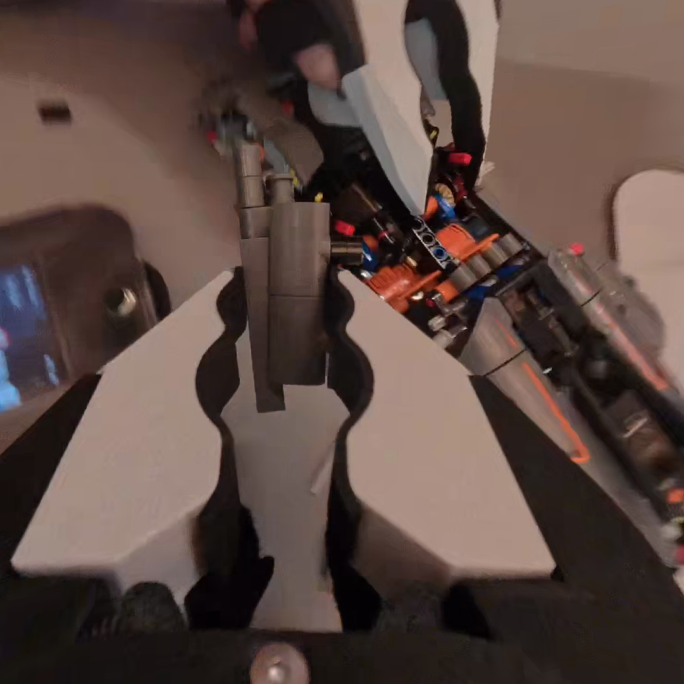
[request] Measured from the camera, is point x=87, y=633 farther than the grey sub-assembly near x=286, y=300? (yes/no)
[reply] no
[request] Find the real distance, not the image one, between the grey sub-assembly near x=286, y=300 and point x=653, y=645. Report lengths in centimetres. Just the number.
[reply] 9.7
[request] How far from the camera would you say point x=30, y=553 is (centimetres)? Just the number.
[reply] 6.1
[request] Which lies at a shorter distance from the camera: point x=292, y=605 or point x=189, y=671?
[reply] point x=189, y=671
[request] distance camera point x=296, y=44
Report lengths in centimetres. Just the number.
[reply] 19.0
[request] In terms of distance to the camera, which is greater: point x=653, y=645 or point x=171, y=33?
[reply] point x=171, y=33
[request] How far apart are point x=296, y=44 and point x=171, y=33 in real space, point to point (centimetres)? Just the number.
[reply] 12.9
